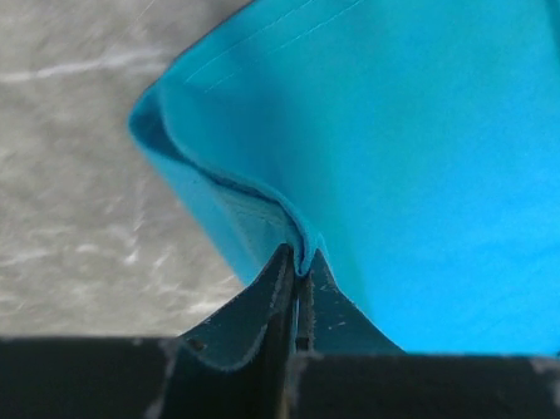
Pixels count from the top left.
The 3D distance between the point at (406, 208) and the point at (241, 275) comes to 8 centimetres.
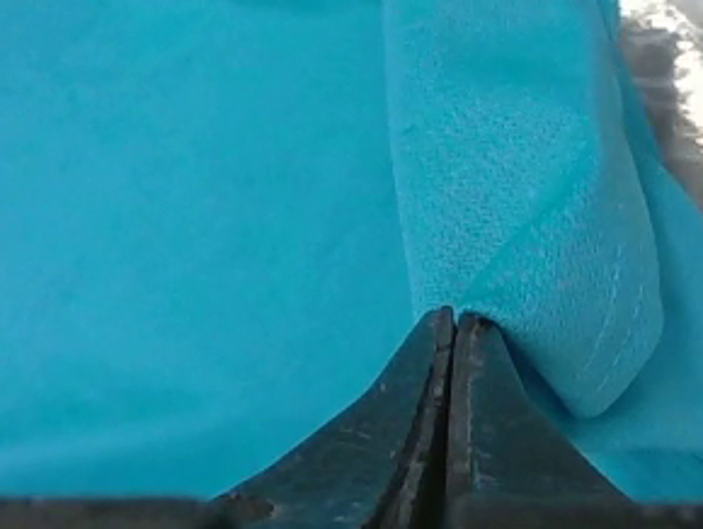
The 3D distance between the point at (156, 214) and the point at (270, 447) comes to 9 centimetres.
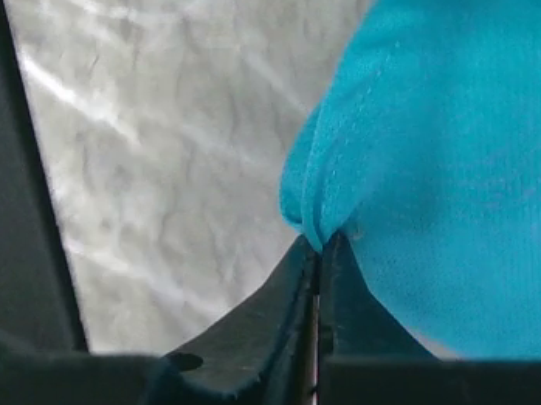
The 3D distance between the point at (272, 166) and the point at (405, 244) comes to 4 centimetres.
